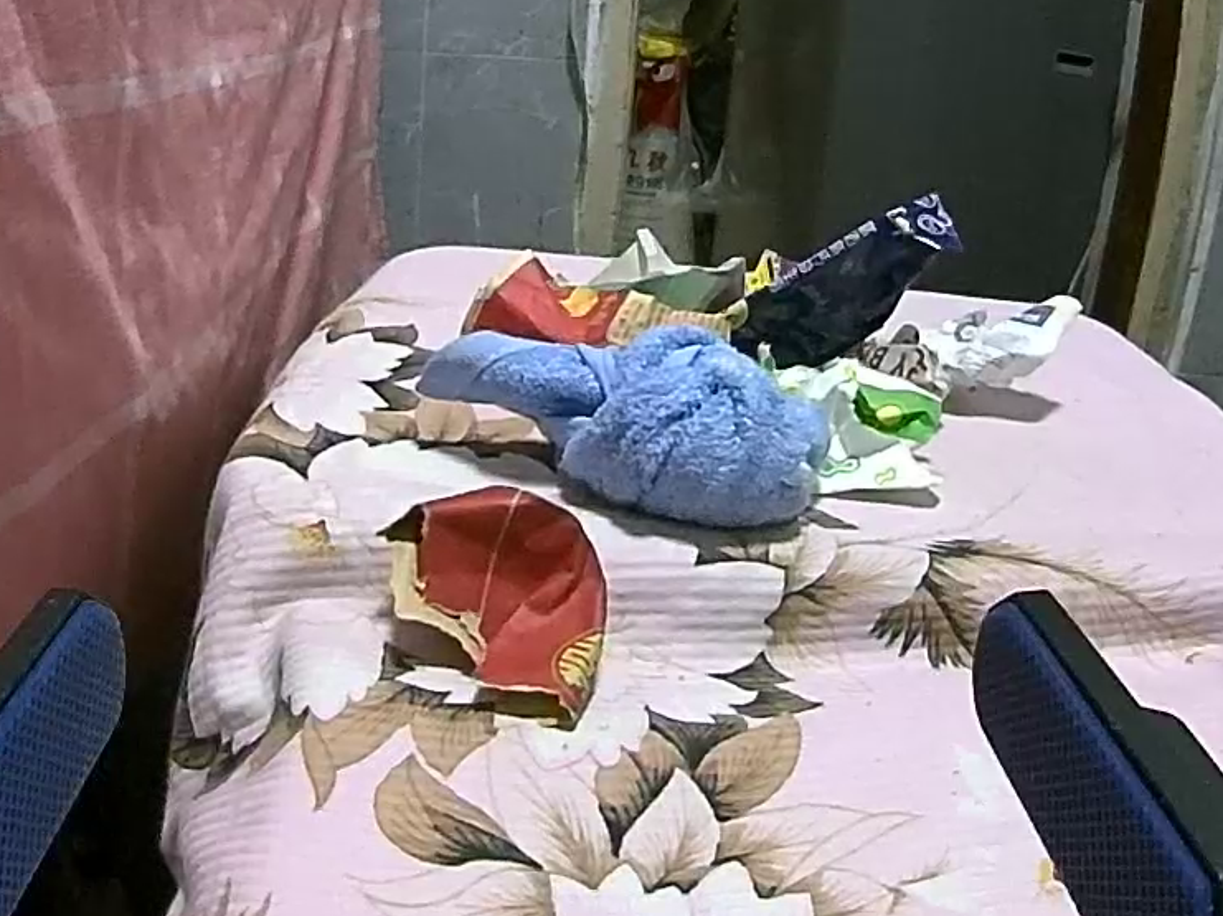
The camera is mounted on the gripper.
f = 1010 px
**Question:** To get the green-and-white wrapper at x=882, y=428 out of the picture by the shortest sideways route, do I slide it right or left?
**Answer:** Right.

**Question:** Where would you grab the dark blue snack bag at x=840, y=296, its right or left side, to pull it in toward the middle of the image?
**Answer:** Left.

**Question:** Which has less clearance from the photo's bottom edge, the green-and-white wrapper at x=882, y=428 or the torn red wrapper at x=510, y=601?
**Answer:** The torn red wrapper.

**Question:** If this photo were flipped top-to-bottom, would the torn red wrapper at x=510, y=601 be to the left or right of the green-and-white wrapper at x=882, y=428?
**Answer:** Left.

